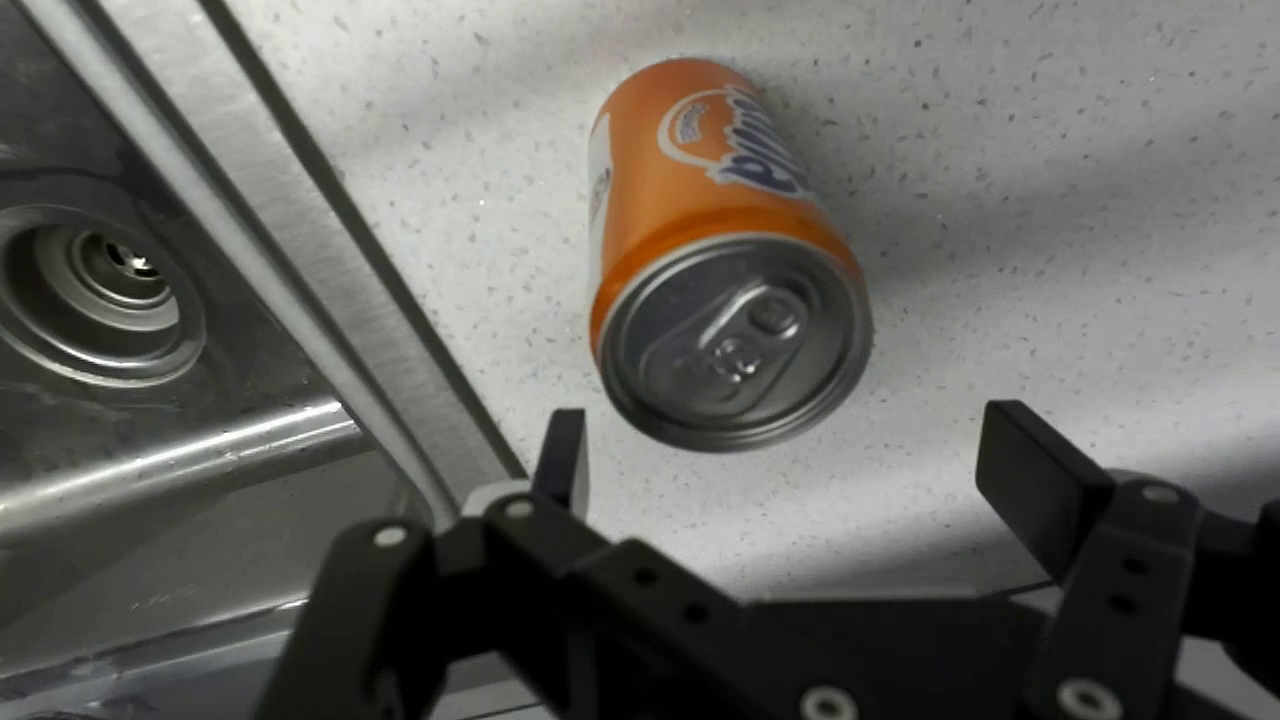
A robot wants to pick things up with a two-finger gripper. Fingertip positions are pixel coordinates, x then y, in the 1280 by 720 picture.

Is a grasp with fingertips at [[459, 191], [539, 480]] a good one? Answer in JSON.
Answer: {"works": false, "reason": "misses"}

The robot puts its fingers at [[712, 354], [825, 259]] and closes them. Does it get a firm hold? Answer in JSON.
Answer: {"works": false, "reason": "too_narrow"}

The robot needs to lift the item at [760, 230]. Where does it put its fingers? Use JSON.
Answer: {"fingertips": [[552, 316], [882, 226]]}

